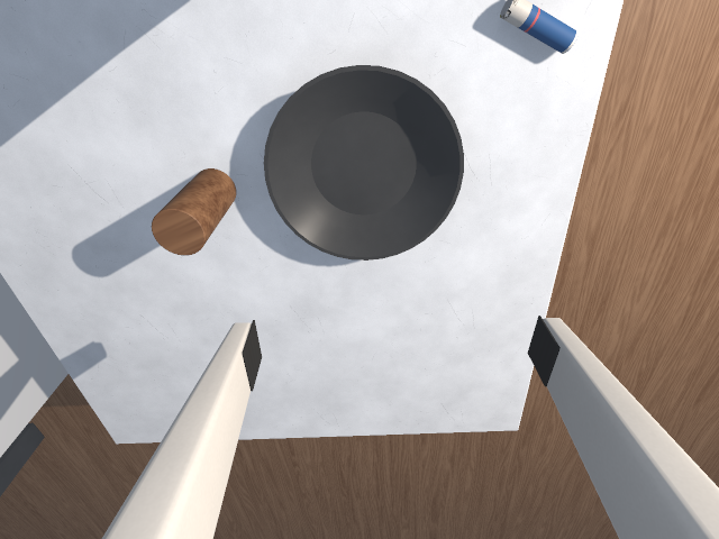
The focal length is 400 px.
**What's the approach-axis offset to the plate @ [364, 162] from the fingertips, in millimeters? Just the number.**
203

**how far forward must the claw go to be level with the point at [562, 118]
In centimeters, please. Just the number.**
20.4

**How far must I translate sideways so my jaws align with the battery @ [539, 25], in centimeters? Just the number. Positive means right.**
10.3

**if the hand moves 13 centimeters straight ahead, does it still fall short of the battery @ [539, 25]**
Yes.

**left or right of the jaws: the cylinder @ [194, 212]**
left

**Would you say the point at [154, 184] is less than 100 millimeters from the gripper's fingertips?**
No.

